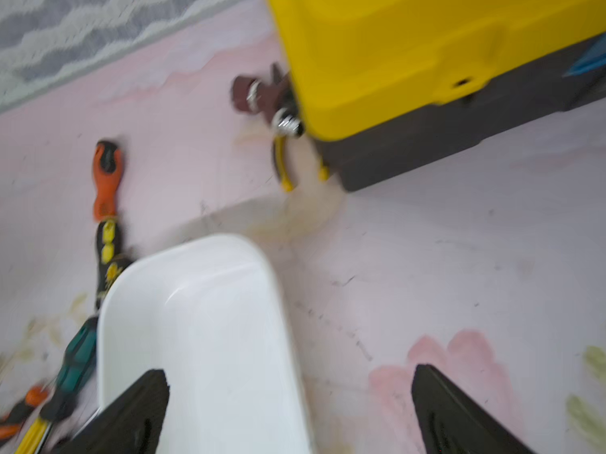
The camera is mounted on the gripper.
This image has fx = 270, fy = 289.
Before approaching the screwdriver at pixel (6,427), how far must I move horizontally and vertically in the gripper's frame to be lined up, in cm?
30.4 cm left; 22.3 cm down.

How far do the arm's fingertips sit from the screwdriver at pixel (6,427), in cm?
39.2 cm.

